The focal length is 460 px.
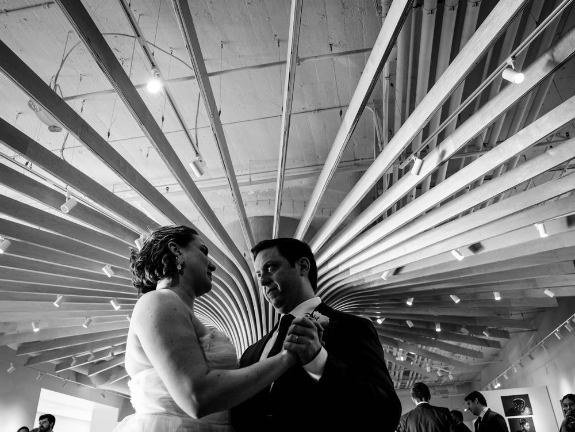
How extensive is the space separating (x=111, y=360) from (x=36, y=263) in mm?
10356

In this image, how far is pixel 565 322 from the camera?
10.6 meters

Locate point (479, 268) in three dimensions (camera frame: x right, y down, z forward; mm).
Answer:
(3341, 919, 7922)

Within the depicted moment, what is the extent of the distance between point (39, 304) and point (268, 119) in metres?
5.89

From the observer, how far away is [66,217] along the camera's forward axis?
419 inches

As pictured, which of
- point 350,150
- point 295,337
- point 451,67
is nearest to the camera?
point 295,337

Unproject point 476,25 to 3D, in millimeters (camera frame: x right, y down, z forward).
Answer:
(2152, -2168, 5195)

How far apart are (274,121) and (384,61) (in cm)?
452

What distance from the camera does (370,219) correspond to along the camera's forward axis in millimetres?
6367

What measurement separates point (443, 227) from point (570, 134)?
13.5 ft

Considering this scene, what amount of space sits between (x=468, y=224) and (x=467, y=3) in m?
2.70

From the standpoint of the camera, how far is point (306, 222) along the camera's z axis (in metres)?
7.23

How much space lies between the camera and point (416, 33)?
603 centimetres

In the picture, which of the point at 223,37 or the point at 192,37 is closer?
the point at 192,37

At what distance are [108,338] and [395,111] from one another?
10.2 m

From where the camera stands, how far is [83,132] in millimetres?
4289

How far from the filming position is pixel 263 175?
372 inches

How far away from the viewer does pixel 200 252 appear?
6.99ft

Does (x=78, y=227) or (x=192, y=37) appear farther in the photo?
(x=78, y=227)

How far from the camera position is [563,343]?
39.2 ft

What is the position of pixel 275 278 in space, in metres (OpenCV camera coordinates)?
(-0.06, 0.32, 2.35)

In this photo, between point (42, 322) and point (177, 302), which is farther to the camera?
point (42, 322)

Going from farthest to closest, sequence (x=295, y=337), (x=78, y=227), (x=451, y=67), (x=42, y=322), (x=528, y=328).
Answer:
(x=528, y=328), (x=42, y=322), (x=78, y=227), (x=451, y=67), (x=295, y=337)
